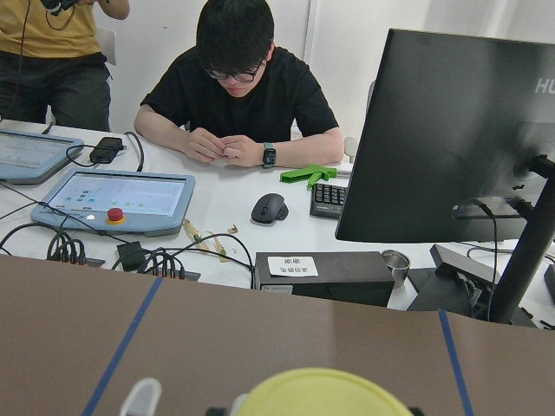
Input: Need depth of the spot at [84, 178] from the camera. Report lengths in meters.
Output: 0.925 meters.
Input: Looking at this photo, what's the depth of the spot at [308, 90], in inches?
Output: 46.1 inches.
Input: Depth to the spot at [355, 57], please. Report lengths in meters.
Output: 2.231 meters.
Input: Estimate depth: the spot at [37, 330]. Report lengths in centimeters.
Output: 47.6 centimeters.
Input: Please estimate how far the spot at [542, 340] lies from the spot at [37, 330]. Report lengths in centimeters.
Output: 64.5 centimeters.
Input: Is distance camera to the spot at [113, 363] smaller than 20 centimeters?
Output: No.
